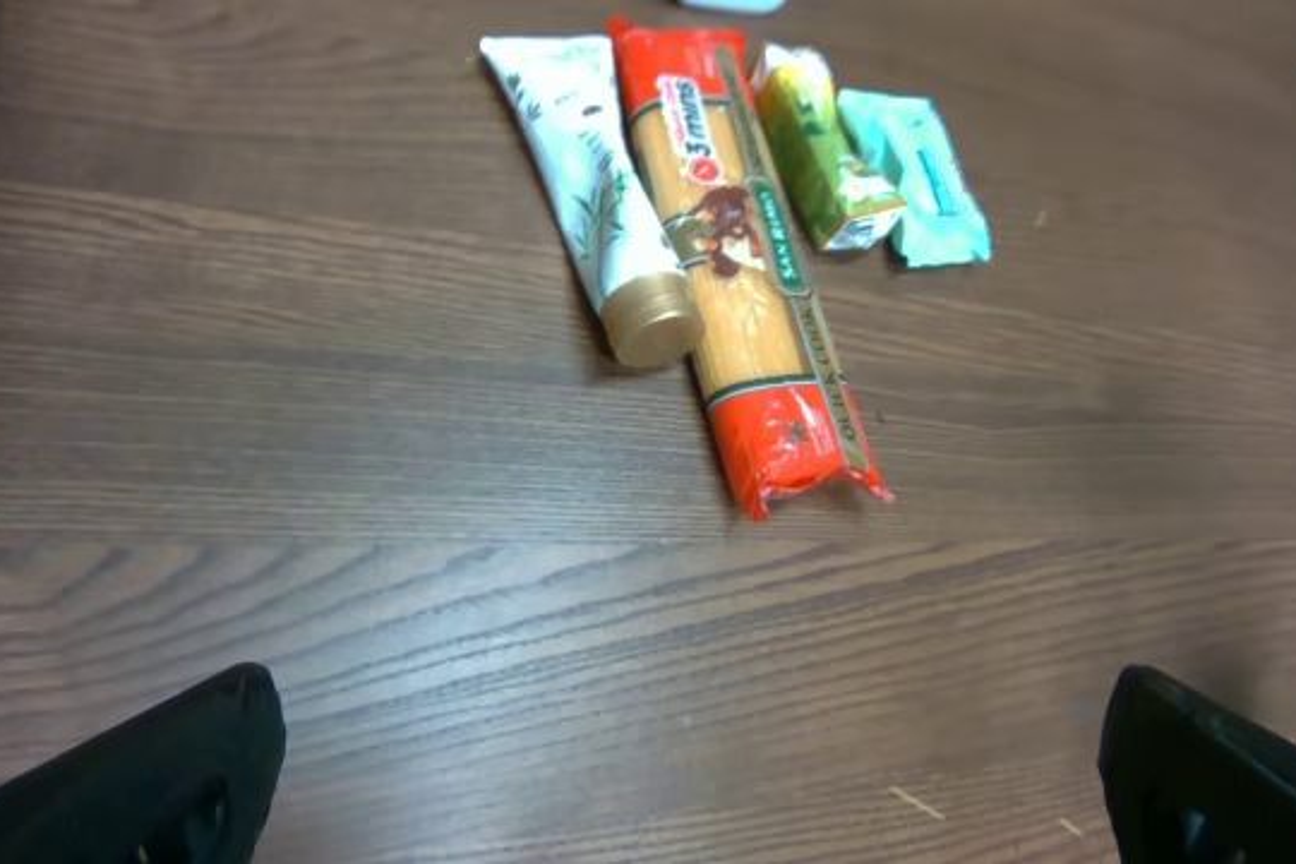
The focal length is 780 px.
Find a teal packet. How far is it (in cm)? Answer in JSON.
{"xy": [942, 236], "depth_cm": 50.4}
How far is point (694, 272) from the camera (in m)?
0.413
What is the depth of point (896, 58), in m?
0.593
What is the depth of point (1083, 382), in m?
0.536
